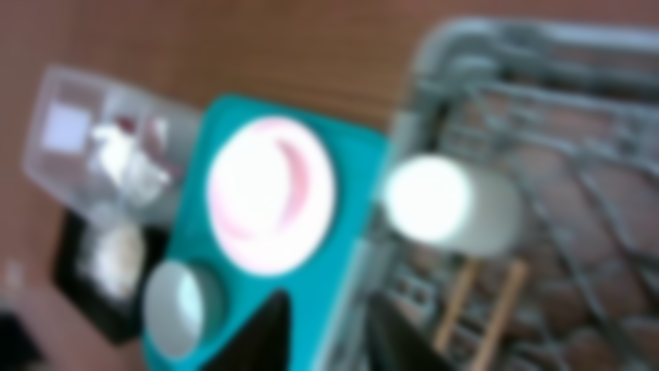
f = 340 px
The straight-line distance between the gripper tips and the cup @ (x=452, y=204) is 13.6 cm.
